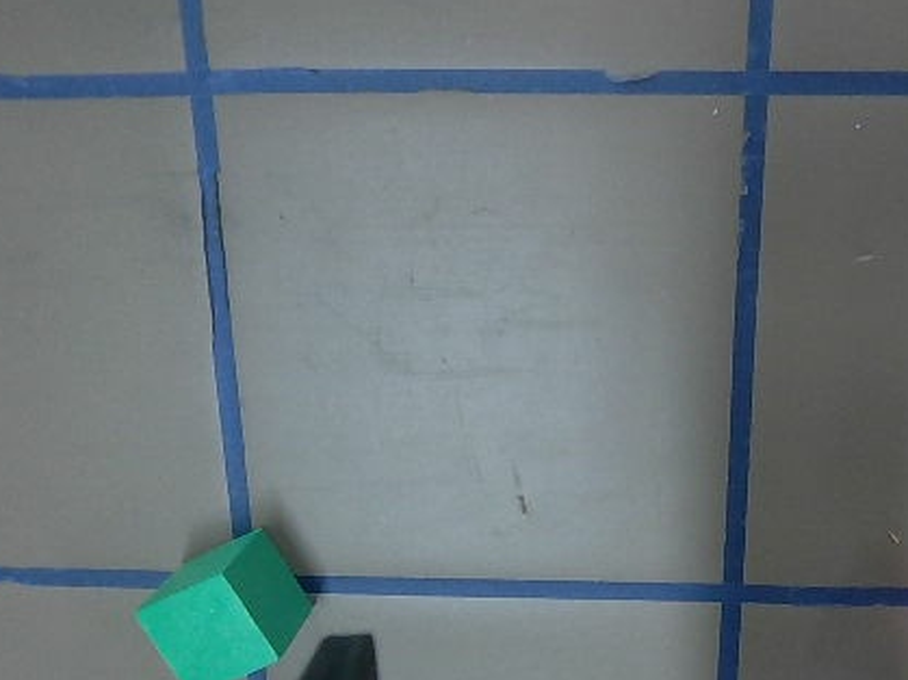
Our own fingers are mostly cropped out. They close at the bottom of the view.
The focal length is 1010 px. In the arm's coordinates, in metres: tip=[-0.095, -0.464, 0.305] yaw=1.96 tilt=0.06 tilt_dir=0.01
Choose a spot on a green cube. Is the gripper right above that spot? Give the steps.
Green cube: at (224, 618)
Where the gripper would land: (665, 311)
Error right in the picture: about -0.196 m
Error up in the picture: about -0.127 m
Picture right, in the arm's axes = (cos(yaw), sin(yaw)) = (cos(1.96), sin(1.96)) = (-0.379, 0.925)
Picture up, in the arm's axes = (-sin(yaw), cos(yaw)) = (-0.925, -0.379)
Move = error right * picture right + error up * picture up = -0.196 * (-0.379, 0.925) + (-0.127) * (-0.925, -0.379) = (0.192, -0.133) m
Goal = tip + move = (-0.095, -0.464) + (0.192, -0.133) = (0.097, -0.597) m
Length of the move = sqrt(0.192^2 + (-0.133)^2) = 0.234 m
Lined up (within 0.02 m)? 0.234 >= 0.02, so no
